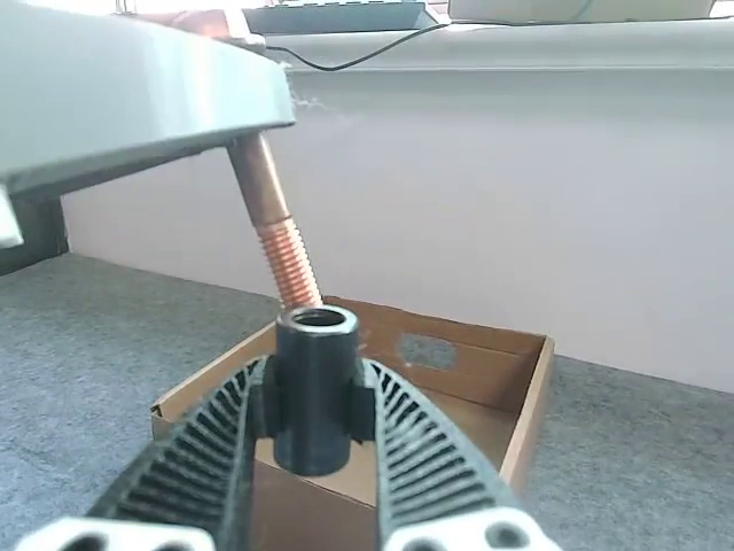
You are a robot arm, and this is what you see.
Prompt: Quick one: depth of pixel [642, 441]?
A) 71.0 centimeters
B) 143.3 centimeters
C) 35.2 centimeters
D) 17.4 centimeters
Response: C)

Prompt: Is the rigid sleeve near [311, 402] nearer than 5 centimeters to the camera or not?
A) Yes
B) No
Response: B)

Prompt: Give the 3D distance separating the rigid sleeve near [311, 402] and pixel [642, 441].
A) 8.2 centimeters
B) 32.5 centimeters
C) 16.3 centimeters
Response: B)

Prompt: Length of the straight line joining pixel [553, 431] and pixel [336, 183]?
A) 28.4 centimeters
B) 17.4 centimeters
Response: A)

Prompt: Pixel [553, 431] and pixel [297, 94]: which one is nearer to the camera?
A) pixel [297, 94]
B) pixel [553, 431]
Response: B)

